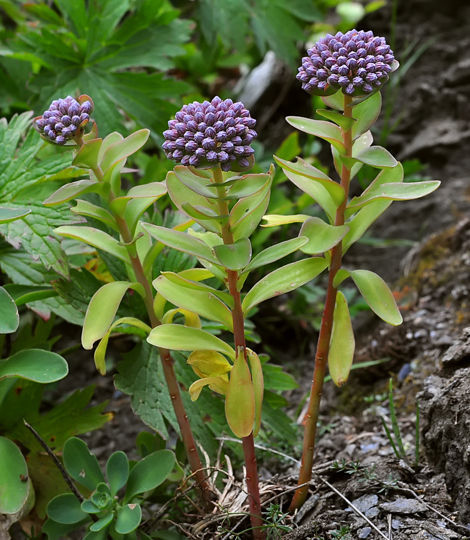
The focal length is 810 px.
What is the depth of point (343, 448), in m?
0.480
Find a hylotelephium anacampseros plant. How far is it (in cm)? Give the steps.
Location: (344, 217)
Edges: (294, 509), (355, 30)
Apparent size = √((355 - 294)² + (509 - 30)²) = 483 px
Physical size ≈ 21.4 cm
Distance from the camera = focal length × physical size / apparent size = 810 × 21.4 / 483 = 35.9 cm
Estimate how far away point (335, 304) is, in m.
0.380
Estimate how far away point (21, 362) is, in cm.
40.3
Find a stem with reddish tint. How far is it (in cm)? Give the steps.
Location: (325, 335)
Edges: (295, 509), (349, 98)
Apparent size = √((349 - 295)² + (509 - 98)²) = 415 px
Physical size ≈ 19.5 cm
Distance from the camera = focal length × physical size / apparent size = 810 × 19.5 / 415 = 38.1 cm
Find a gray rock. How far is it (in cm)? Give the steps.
Location: (403, 506)
Edges: (379, 506), (425, 506)
Apparent size = 425 - 379 = 46 px
Physical size ≈ 2.2 cm
Distance from the camera = focal length × physical size / apparent size = 810 × 2.2 / 46 = 38.7 cm
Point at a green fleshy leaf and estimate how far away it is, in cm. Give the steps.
Location: (341, 342)
Edges: (340, 290), (340, 385)
Apparent size = 385 - 290 = 95 px
Physical size ≈ 4.3 cm
Distance from the camera = focal length × physical size / apparent size = 810 × 4.3 / 95 = 36.7 cm
